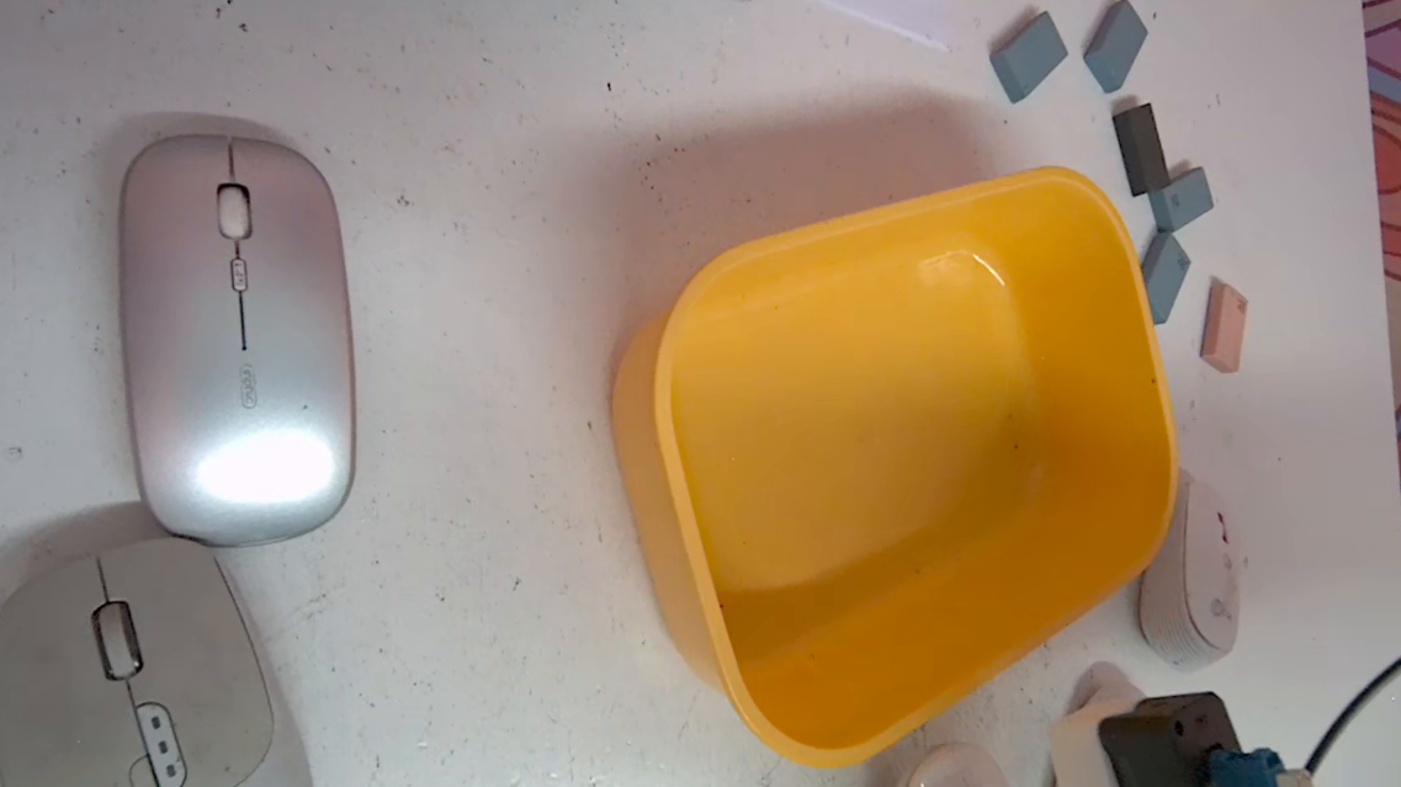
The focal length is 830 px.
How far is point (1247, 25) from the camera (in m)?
0.52
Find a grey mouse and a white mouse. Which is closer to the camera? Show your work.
Grey mouse: pixel (232, 235), depth ≈ 23.1 cm
White mouse: pixel (142, 743), depth ≈ 20.4 cm
Depths: 20.4 < 23.1
Closer to the camera: white mouse
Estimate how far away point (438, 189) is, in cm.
28.0
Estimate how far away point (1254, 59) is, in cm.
52.6
